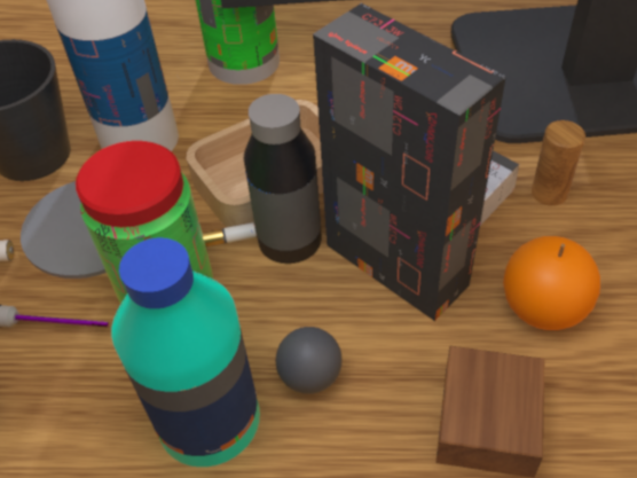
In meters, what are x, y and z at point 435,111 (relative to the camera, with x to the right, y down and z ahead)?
(0.057, -0.062, 0.365)

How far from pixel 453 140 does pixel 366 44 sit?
0.07 metres

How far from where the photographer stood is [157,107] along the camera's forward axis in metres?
0.57

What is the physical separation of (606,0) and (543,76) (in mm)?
87

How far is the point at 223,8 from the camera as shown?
0.57m

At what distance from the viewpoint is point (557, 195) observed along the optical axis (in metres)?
0.54

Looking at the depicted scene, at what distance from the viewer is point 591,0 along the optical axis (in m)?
0.56

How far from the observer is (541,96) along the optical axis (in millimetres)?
612

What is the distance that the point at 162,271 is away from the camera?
0.34 meters

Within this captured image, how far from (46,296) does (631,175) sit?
1.413 ft

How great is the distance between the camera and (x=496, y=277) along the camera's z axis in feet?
1.68

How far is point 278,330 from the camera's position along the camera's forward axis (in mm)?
493

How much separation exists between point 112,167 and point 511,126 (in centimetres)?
31.2

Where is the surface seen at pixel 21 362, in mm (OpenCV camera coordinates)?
(-184, 77, 489)

